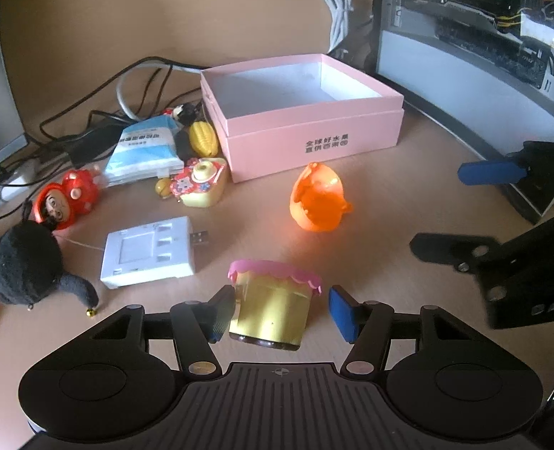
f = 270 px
Please determine how far apart the open pink box located at (309, 111) and the spot at (416, 263) are. Use millimeters. Roughly is fine.

approx. 158 mm

What's the depth of the open pink box located at (309, 111) in this frame, in millimeters? Roughly is fine.

approx. 224 mm

Compared with the orange translucent toy located at (317, 200), is the tissue pack located at (147, 147) closer to the camera? (yes/no)

no

Is the red doll located at (65, 200) further away from the camera than the pink frilled lid located at (271, 268)? (yes/no)

yes

i need the depth for the spot at (405, 277)
Use millimeters. Roughly is fine.

approx. 181 mm

